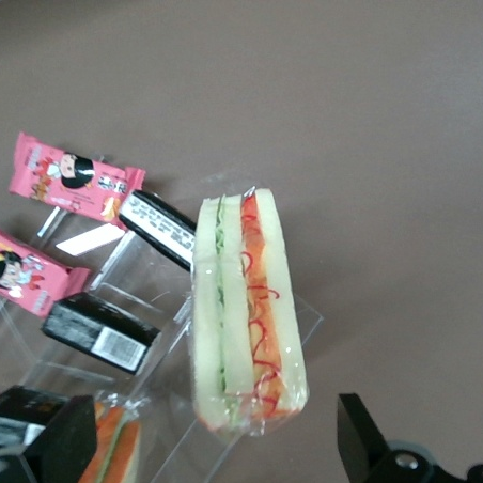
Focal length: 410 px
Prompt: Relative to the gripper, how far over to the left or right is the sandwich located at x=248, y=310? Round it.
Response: right: 1 cm

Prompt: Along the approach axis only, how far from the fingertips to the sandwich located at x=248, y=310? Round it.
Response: 6 cm

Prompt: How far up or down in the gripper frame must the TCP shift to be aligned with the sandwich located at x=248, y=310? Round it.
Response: up: 2 cm

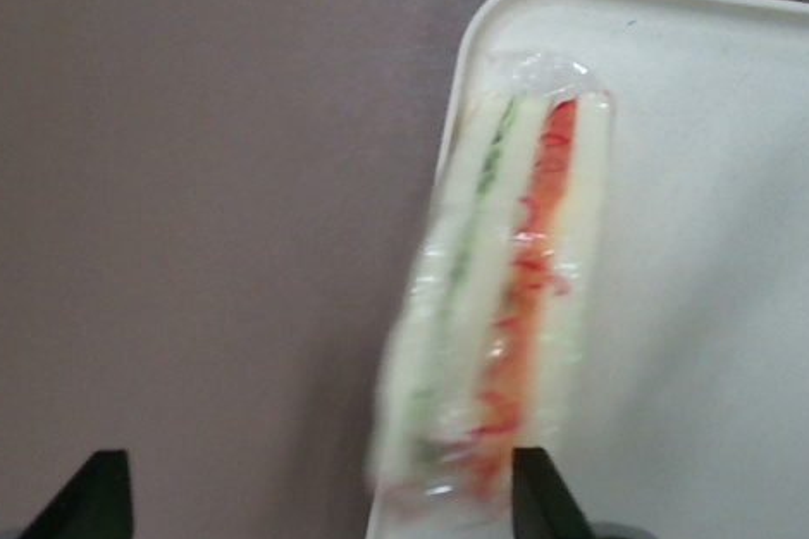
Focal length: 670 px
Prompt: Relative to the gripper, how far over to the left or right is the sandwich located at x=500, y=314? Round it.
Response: right: 5 cm

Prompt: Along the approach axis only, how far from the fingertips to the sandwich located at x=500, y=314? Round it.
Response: 7 cm

